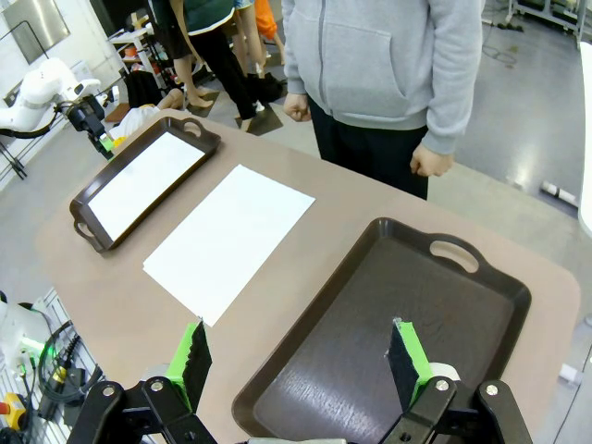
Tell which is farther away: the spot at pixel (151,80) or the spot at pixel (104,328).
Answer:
The spot at pixel (151,80).
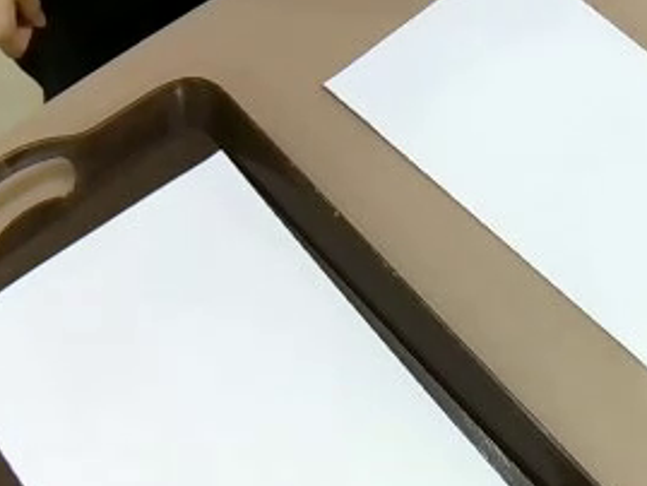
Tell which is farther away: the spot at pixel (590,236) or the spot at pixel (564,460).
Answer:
The spot at pixel (590,236).
